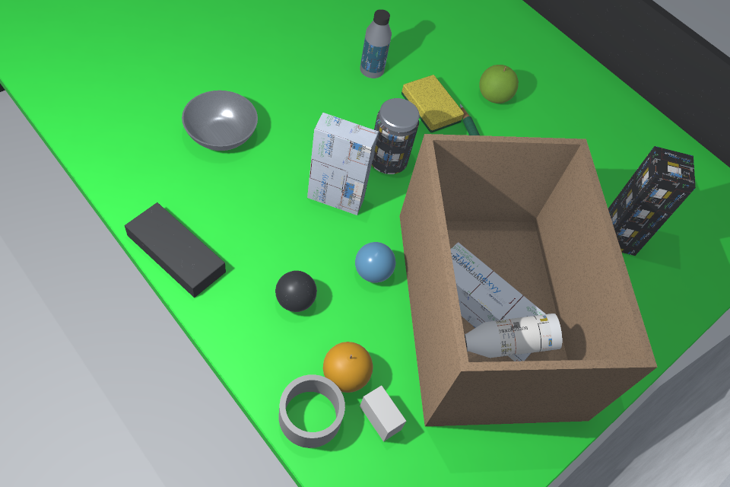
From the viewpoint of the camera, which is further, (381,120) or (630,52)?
(630,52)

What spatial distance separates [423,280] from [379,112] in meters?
0.32

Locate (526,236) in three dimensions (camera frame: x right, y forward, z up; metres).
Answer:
(0.290, 1.241, 0.013)

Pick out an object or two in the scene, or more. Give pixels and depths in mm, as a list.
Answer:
- box (176, 249): 1100 mm
- block (382, 413): 990 mm

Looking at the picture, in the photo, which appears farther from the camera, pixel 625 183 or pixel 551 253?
pixel 625 183

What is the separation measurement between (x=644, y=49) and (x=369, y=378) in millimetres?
915

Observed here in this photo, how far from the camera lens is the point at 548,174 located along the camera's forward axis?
3.740 ft

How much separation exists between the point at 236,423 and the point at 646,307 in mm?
1024

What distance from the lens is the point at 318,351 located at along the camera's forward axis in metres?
1.07

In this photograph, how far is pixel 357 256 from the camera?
1.12 m

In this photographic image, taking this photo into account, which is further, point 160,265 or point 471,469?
point 160,265

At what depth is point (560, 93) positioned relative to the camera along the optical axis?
145.4 cm

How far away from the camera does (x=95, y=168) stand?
1.20 metres

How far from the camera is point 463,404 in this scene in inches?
37.70

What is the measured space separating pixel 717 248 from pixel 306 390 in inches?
31.99

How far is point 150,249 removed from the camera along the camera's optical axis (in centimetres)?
109.5

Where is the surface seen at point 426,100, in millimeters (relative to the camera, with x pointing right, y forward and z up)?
(120, 1356, 281)

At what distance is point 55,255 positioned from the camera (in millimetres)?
1907
